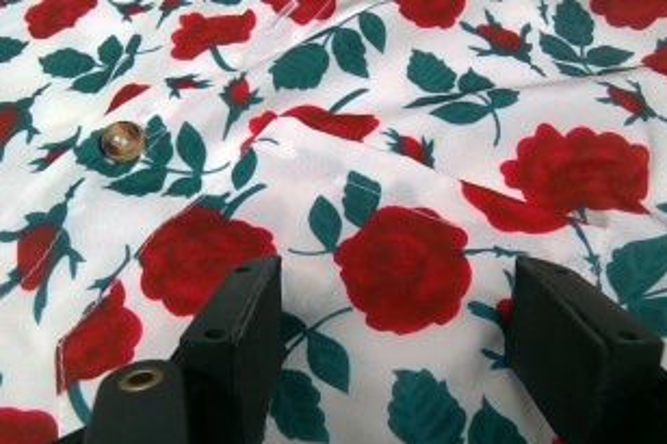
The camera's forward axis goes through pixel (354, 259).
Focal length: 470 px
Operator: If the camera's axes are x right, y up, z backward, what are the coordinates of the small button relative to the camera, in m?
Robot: [-0.067, 0.035, -0.136]
